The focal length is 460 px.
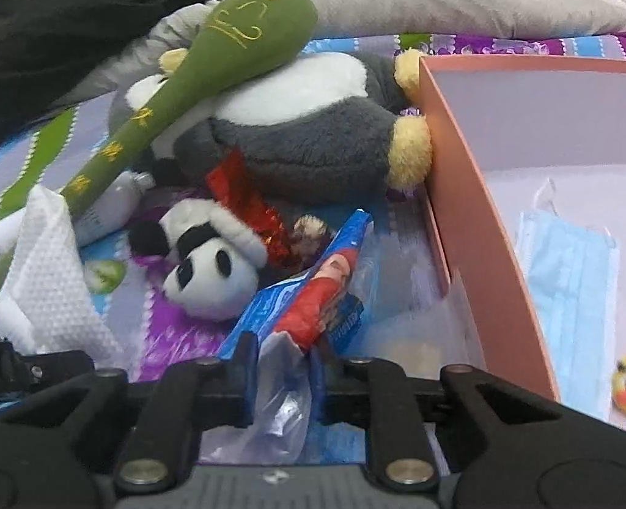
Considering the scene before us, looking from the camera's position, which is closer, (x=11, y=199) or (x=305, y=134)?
(x=305, y=134)

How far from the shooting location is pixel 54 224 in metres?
0.208

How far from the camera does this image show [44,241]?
0.202 meters

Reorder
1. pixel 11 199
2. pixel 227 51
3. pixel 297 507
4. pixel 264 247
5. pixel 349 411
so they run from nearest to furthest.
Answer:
pixel 297 507 < pixel 349 411 < pixel 264 247 < pixel 227 51 < pixel 11 199

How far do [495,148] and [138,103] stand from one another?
1.065 feet

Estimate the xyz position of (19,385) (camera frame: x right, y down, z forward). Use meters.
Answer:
(-0.104, 0.049, 0.134)

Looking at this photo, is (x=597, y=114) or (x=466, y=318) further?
(x=597, y=114)

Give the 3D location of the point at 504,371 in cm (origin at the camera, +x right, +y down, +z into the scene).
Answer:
(8.8, 5.3, 19.0)

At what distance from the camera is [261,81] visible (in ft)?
1.154

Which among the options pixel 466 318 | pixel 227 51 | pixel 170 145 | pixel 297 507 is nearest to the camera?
pixel 297 507

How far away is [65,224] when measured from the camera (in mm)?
213

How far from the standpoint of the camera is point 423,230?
36.0 cm

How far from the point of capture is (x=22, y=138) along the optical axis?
509 mm

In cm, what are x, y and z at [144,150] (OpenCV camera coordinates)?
(-14.5, -8.9, 36.7)

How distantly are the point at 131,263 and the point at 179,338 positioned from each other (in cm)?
9.5

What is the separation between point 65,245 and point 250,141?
173mm

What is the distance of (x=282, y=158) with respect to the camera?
324 millimetres

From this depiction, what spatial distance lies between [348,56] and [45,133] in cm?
40.4

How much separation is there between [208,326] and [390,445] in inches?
10.13

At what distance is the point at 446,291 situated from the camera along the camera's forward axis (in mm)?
296

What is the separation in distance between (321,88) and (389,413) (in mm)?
302

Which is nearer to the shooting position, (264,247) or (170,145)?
(264,247)

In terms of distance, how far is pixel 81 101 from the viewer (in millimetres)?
545
